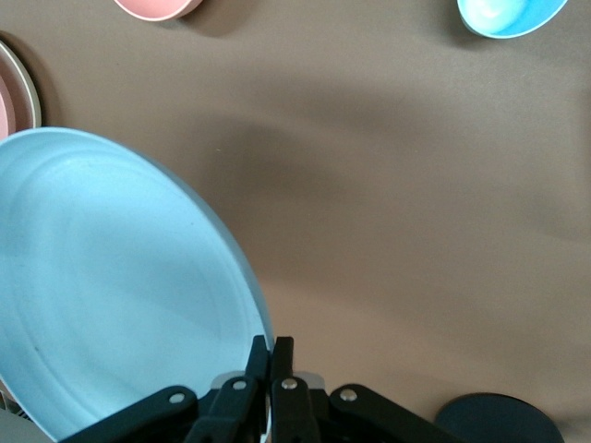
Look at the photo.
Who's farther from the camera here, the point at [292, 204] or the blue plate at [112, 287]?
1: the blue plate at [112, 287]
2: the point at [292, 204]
2
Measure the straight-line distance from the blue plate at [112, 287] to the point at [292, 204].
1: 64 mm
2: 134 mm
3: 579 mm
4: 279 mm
4
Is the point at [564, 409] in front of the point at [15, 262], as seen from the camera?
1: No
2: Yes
1
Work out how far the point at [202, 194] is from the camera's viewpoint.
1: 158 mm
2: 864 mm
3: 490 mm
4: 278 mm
3
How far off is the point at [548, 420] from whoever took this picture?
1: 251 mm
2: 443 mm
2
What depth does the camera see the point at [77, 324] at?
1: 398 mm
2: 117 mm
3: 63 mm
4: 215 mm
4
